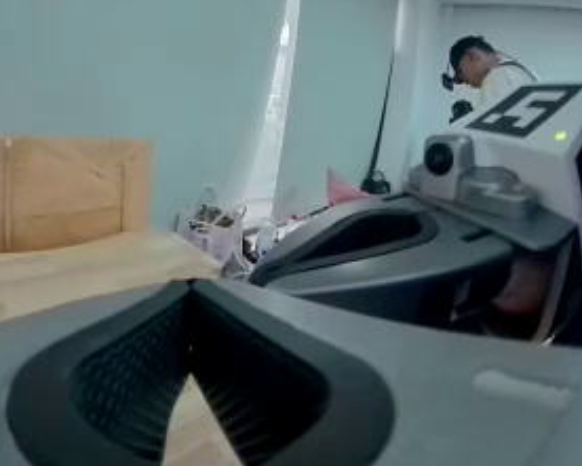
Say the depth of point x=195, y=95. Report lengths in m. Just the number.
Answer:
1.223
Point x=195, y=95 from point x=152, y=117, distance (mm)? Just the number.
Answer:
233
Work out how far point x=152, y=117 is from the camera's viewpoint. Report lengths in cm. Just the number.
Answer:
109.3
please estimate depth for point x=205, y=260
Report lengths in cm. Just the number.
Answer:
86.1
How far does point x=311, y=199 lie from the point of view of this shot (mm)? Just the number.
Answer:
2296
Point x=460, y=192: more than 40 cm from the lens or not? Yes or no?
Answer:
no
